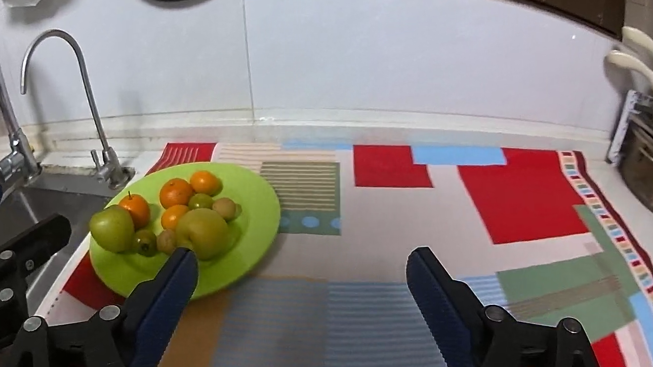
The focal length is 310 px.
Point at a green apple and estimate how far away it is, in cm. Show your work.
Pixel: (203, 231)
Edge pixels: (180, 218), (227, 248)
Apparent span = √((227 − 180)² + (248 − 218)²) = 56 px
Physical span ≈ 5.1 cm
Distance from the camera = focal length × physical span / apparent span = 310 × 5.1 / 56 = 28.2 cm
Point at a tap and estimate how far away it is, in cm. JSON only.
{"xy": [112, 173], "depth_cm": 40.5}
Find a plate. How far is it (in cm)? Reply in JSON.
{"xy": [255, 229], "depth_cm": 29.9}
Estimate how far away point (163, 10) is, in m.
0.370
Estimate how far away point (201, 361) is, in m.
0.190
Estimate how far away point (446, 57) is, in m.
0.378
